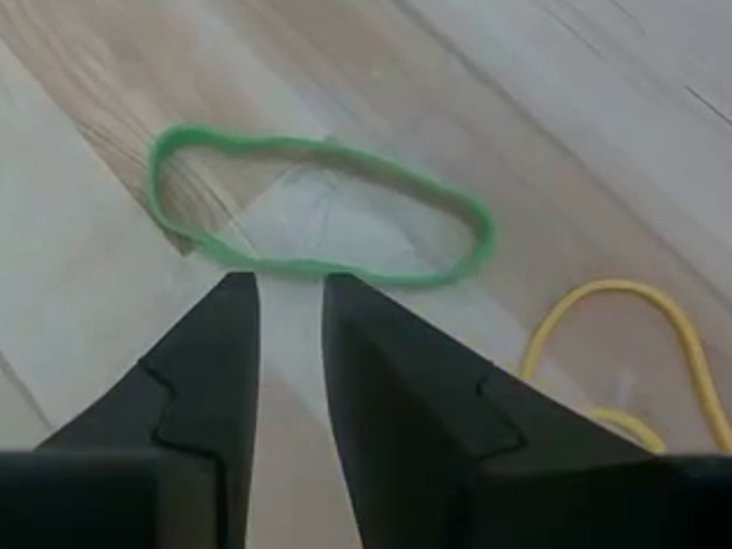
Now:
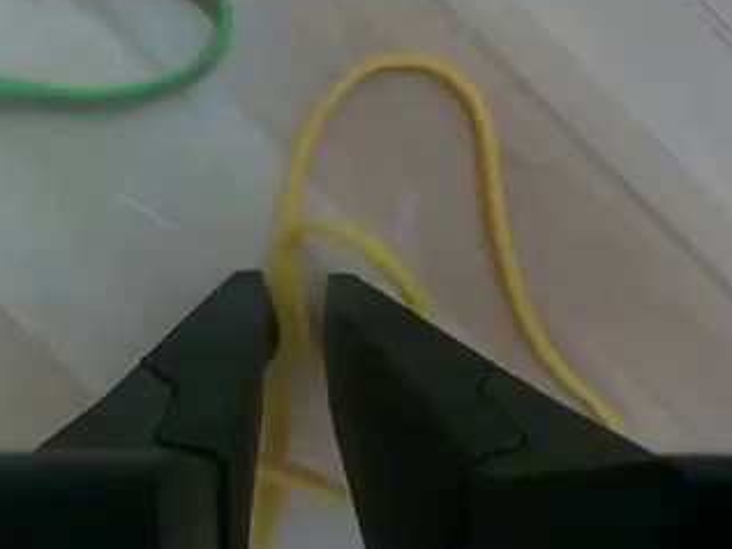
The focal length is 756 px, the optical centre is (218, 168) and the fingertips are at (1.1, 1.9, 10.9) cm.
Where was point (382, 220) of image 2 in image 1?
[605, 388]
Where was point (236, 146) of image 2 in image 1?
[494, 326]
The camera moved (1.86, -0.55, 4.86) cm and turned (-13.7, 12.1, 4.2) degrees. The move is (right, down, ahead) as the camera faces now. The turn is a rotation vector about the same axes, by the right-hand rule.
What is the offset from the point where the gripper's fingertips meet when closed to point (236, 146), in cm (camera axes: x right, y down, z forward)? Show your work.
Match in image 1: (494, 326)
Lens distortion: small
Without the rotation = (494, 326) rotated by (13.7, -12.1, -4.2) degrees = (324, 126)
Parallax in x = 324 - 236 = 88 px
Pixels from centre = 324 - 218 = 106 px
Depth = (focal length * move right - pixels from centre * move ahead) / parallax = (756 * 1.86 - 106 * 4.86) / 88 = (1406.16 - 515.16) / 88 = 891 / 88 = 10.1 cm
Right of the camera = (x - centre x) * depth / focal length = (236 - 218) * 10.1 / 756 = 0.2 cm
Down from the camera = (y - centre y) * depth / focal length = (146 - 168) * 10.1 / 756 = -0.3 cm
From the fingertips = (right, down, depth) - fingertips = (0.2, -0.3, 10.1) - (1.1, 1.9, 10.9) = (-0.9, -2.2, -0.8) cm
Between the fingers? no
